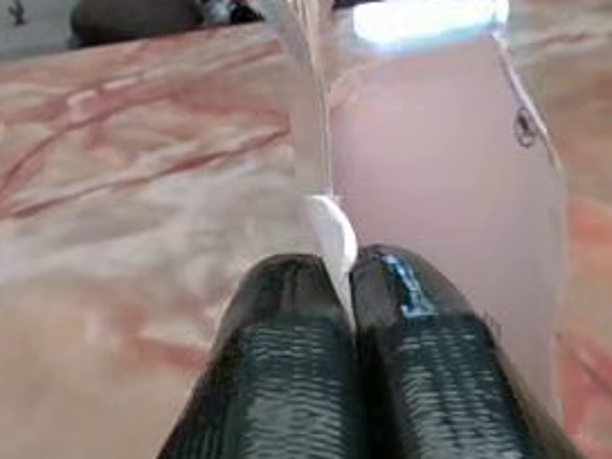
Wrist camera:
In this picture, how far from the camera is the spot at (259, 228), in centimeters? Roughly 42.7 centimeters.
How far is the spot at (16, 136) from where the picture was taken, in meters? Roughly 0.612 meters.
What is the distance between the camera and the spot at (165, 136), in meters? Roughly 0.564 meters.
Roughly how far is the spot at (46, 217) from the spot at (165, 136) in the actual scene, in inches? Roughly 4.4 inches.
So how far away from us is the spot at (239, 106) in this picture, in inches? Roughly 23.4 inches.
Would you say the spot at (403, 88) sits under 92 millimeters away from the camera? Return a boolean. False
